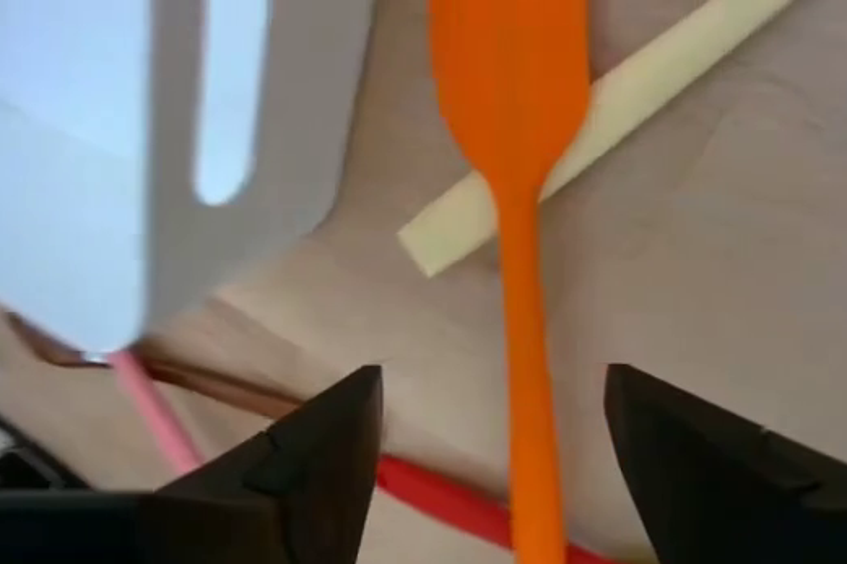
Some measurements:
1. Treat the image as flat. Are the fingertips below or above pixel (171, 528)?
above
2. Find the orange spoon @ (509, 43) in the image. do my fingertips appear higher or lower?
lower
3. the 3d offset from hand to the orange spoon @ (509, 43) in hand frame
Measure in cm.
right 0.6, up 6.9 and forward 4.5
